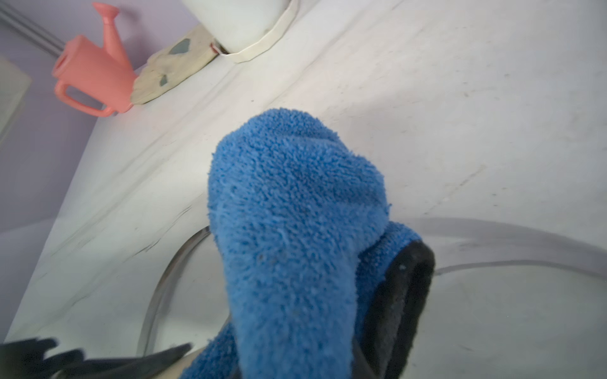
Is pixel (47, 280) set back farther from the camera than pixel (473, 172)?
Yes.

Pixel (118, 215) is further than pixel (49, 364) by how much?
~25.0 centimetres.

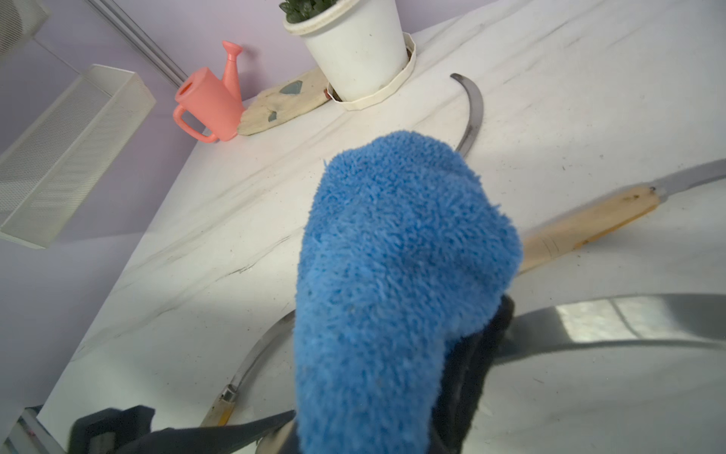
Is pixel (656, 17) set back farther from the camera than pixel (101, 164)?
No.

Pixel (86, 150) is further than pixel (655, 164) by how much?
~22.1 centimetres.

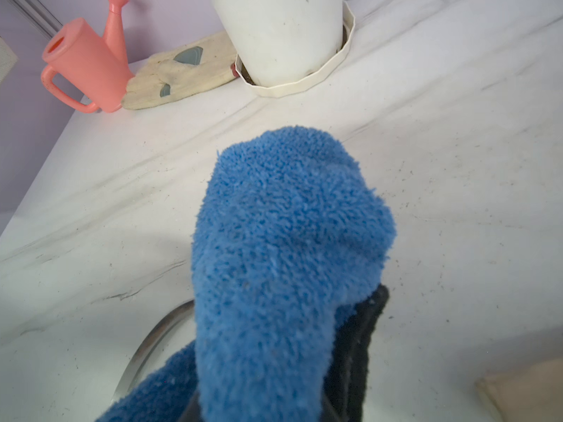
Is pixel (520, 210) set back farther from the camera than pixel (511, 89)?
No.

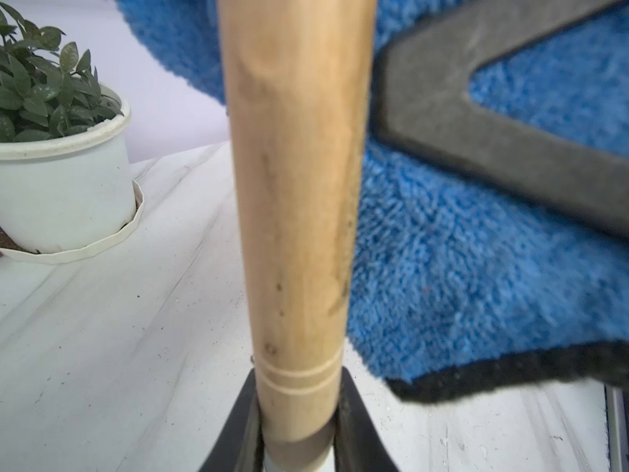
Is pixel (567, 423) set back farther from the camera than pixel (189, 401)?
Yes.

